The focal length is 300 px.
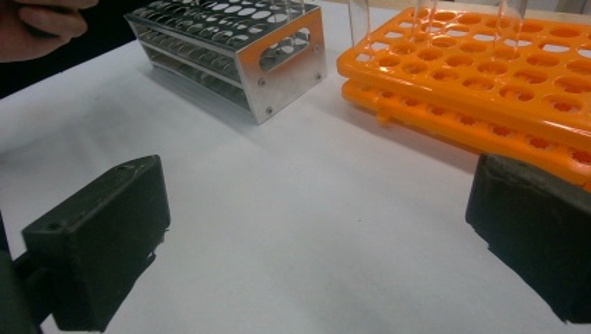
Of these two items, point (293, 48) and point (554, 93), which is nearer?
point (554, 93)

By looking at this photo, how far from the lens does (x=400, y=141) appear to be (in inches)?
9.50

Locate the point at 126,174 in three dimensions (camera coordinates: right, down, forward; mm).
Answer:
(-42, 2, 75)

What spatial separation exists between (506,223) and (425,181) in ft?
0.466

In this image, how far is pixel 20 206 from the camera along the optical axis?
0.882 ft

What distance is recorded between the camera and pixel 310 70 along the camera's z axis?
30.6 cm

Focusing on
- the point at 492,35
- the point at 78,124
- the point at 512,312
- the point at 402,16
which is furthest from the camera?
the point at 78,124

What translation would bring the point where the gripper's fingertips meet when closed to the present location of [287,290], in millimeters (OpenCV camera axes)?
(-13, 65, 62)

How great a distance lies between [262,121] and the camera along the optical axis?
289 millimetres

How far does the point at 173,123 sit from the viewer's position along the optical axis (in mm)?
319

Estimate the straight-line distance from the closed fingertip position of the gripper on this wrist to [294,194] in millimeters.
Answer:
112

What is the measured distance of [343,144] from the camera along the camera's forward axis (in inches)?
9.90

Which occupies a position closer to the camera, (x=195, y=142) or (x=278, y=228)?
(x=278, y=228)

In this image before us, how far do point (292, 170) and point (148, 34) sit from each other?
0.894ft

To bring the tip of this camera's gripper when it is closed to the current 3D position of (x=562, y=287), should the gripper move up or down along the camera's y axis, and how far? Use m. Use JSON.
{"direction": "down", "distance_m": 0.019}

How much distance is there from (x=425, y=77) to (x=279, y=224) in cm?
14.5

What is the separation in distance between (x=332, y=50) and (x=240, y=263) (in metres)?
0.281

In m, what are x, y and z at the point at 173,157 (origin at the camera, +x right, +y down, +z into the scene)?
(-0.112, -0.008, 0.278)

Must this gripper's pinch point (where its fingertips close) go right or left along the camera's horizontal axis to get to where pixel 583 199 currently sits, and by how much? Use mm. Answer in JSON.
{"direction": "right", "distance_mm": 50}

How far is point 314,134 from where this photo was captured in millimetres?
266

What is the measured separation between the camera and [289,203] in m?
0.218

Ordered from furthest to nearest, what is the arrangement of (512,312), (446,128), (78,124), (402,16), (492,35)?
(78,124) → (402,16) → (492,35) → (446,128) → (512,312)

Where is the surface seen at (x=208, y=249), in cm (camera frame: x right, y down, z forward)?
(-5.8, 5.6, 20.3)

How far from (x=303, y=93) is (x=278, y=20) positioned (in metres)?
0.074

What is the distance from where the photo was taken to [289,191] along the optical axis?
22.6cm

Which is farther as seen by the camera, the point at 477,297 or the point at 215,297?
the point at 215,297

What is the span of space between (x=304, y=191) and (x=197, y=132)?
5.43 inches
